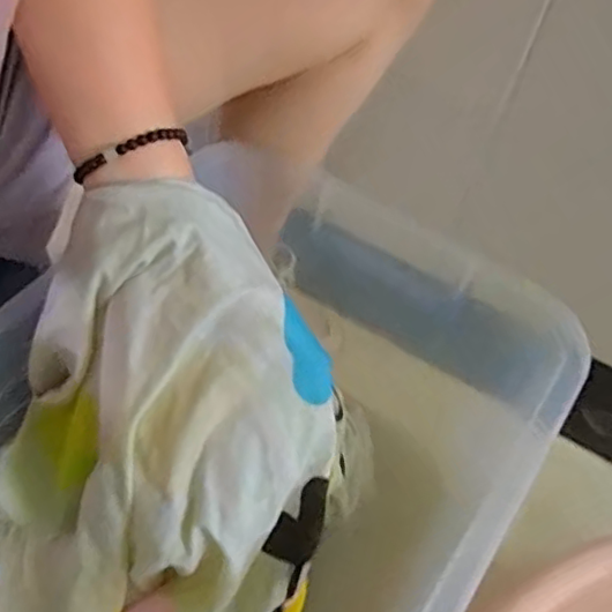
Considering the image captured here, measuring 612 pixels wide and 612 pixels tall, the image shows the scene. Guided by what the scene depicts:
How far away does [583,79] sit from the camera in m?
0.666

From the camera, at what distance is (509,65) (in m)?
0.607

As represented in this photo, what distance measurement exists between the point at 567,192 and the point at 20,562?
603 millimetres

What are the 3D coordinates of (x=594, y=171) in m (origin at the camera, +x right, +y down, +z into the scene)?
(0.267, -0.123, 0.700)

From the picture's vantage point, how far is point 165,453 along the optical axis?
15.16 inches

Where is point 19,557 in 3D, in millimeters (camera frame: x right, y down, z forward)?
(-218, 191, 506)

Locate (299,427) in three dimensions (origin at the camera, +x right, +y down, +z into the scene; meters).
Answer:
(-0.004, 0.070, 0.401)

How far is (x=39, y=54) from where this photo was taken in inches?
14.37

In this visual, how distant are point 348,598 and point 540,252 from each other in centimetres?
40.4

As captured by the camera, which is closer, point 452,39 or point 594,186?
point 452,39

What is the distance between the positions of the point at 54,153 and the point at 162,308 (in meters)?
0.201

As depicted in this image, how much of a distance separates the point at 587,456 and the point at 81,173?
2.205 feet

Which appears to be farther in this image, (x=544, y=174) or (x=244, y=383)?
(x=544, y=174)

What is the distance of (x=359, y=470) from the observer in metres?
0.670

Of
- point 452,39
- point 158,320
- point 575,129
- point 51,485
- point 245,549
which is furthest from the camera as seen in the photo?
point 575,129

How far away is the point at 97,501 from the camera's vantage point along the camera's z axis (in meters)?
0.414

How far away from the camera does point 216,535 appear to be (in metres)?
0.390

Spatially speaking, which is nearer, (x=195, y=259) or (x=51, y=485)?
(x=195, y=259)

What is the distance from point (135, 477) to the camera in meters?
0.391

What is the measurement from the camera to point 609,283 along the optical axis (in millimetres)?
731

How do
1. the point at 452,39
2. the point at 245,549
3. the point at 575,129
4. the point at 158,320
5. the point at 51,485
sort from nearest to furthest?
the point at 158,320 → the point at 245,549 → the point at 51,485 → the point at 452,39 → the point at 575,129

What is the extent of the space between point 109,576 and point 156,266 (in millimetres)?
227

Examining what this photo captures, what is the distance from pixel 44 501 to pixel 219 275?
9.44 inches
